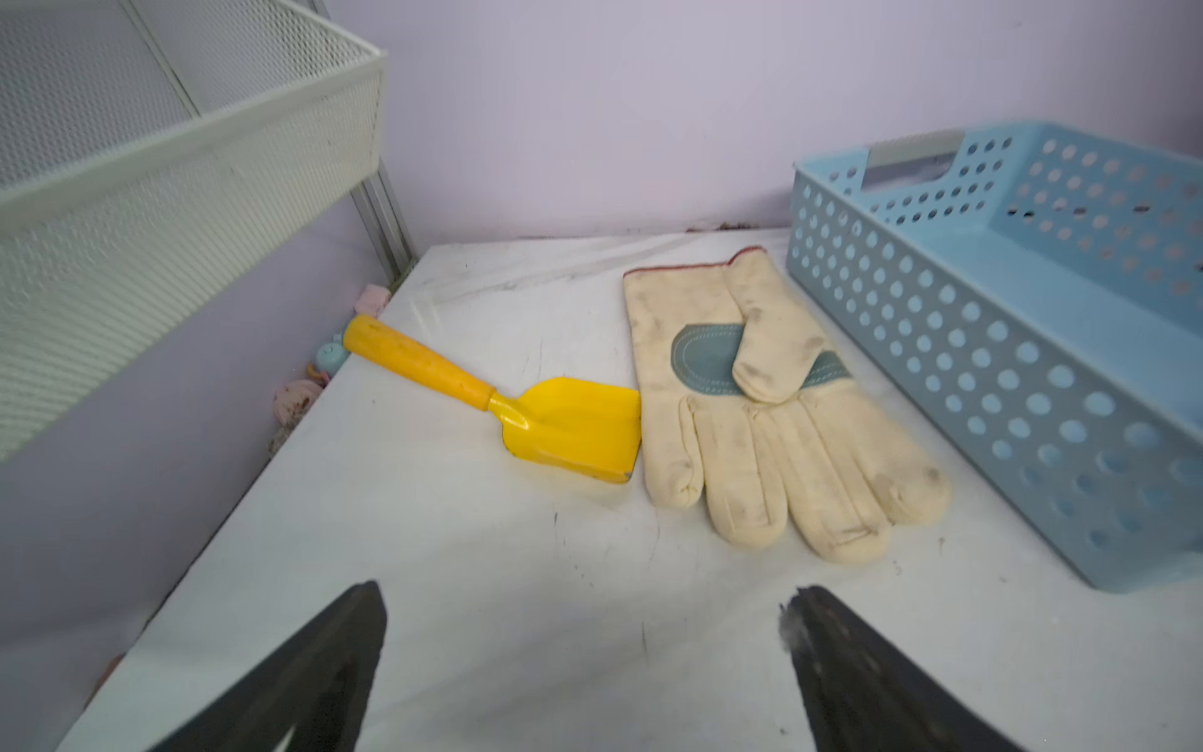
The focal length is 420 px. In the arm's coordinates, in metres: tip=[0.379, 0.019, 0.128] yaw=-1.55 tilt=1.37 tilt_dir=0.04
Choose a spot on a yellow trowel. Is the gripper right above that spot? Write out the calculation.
Yellow trowel: at (570, 424)
Spot straight below the gripper: (623, 743)
Offset right in the picture ≈ -0.022 m
Offset up in the picture ≈ 0.143 m
Picture right, in the arm's axes = (cos(yaw), sin(yaw)) = (cos(-1.55), sin(-1.55)) = (0.021, -1.000)
Picture up, in the arm's axes = (-sin(yaw), cos(yaw)) = (1.000, 0.021)
Move = offset right × picture right + offset up × picture up = -0.022 × (0.021, -1.000) + 0.143 × (1.000, 0.021) = (0.143, 0.025) m
Target = tip + move = (0.379, 0.019) + (0.143, 0.025) = (0.522, 0.044) m
Distance to move = √(0.143² + 0.025²) = 0.145 m
Lined up (within 0.02 m)? 0.145 ≥ 0.02, so no
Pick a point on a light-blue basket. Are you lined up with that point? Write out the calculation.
Light-blue basket: at (1012, 277)
Spot straight below the gripper: (623, 743)
Offset right in the picture ≈ 0.328 m
Offset up in the picture ≈ 0.260 m
Picture right, in the arm's axes = (cos(yaw), sin(yaw)) = (cos(-1.55), sin(-1.55)) = (0.021, -1.000)
Picture up, in the arm's axes = (-sin(yaw), cos(yaw)) = (1.000, 0.021)
Move = offset right × picture right + offset up × picture up = 0.328 × (0.021, -1.000) + 0.260 × (1.000, 0.021) = (0.267, -0.323) m
Target = tip + move = (0.379, 0.019) + (0.267, -0.323) = (0.646, -0.304) m
Distance to move = √(0.267² + (-0.323)²) = 0.419 m
Lined up (within 0.02 m)? 0.419 ≥ 0.02, so no
